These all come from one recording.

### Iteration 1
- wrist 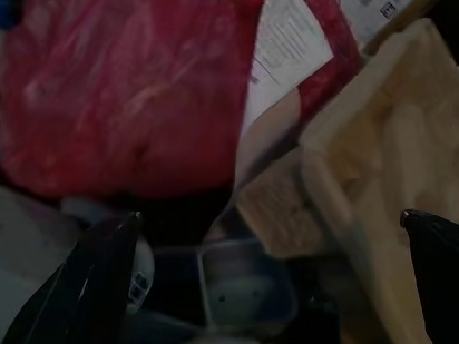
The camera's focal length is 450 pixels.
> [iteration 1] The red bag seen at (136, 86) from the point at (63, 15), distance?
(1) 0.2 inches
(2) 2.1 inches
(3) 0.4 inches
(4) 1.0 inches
2
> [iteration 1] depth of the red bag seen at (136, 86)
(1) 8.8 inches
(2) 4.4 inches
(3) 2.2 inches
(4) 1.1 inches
1

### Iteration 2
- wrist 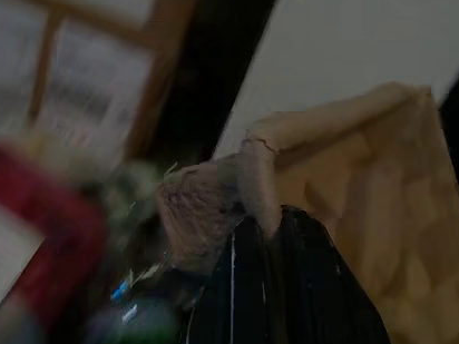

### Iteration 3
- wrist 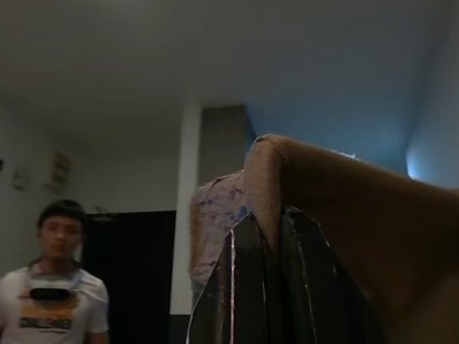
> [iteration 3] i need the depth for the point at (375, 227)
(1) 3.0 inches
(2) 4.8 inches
2
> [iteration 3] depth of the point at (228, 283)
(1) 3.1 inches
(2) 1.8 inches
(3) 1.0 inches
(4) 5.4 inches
1
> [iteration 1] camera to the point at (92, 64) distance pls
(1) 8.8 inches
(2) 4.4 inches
1
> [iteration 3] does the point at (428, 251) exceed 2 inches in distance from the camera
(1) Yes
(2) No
1
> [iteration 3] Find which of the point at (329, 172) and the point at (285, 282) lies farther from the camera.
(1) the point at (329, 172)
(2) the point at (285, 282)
1
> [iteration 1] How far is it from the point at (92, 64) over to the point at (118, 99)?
0.8 inches.
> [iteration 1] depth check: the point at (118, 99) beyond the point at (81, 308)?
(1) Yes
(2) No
1
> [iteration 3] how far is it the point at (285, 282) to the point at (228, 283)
0.5 inches.
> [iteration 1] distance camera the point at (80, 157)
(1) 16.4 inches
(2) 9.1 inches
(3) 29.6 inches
2
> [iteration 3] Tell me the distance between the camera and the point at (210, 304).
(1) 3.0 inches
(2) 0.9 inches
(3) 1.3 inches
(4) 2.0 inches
1
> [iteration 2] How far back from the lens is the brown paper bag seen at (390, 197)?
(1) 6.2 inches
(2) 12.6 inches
1
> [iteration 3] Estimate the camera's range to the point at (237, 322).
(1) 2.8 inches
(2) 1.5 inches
1
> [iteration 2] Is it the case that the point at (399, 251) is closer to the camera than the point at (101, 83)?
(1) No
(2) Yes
2
